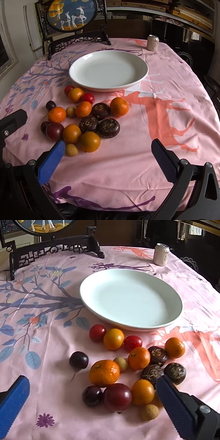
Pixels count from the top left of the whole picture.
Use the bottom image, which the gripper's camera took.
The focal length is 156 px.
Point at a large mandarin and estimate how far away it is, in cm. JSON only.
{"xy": [104, 373], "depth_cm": 20.8}
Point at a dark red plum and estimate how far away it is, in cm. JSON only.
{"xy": [118, 397], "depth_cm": 18.4}
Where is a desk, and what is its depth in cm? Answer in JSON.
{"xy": [16, 348], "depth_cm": 27.7}
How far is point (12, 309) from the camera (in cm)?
36.5
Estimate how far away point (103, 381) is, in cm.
20.6
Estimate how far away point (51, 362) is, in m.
0.258
